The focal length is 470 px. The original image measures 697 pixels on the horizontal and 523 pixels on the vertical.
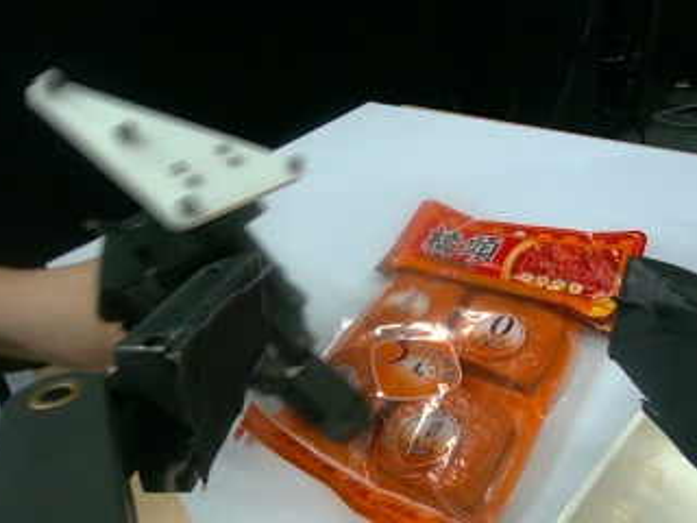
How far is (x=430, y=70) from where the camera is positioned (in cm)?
156.7

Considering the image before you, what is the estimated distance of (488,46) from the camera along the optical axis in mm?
1478

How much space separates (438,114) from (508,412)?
0.492 meters

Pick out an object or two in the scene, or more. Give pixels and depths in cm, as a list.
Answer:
- orange snack pack (443, 402): 25.5 cm

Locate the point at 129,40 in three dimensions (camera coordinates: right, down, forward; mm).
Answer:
(-499, -508, 1127)

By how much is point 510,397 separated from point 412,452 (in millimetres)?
63

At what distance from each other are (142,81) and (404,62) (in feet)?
2.749

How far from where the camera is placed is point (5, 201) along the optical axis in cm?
111.4

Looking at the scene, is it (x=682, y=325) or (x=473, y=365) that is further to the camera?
(x=473, y=365)

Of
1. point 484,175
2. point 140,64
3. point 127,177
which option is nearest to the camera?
point 127,177

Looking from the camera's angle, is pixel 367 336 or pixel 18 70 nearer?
pixel 367 336

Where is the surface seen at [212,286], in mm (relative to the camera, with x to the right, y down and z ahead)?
(-23, 4, 83)

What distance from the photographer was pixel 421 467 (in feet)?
0.750

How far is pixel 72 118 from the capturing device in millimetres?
162

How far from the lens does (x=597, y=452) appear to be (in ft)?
0.759

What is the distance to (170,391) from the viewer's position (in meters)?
0.066

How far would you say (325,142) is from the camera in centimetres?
66.1

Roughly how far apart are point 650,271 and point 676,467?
0.189 metres
